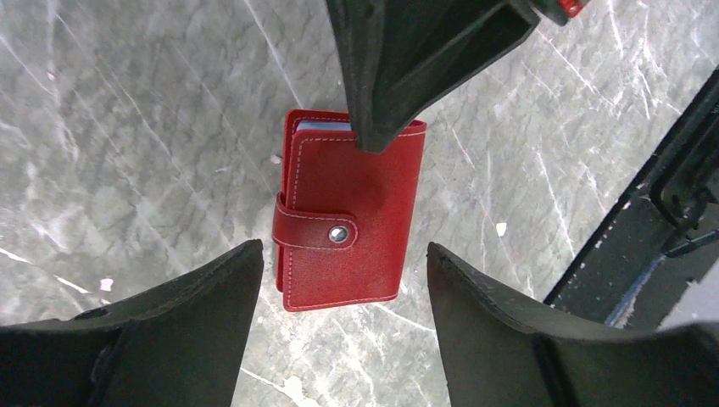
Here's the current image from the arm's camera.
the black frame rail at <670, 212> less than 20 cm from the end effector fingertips No.
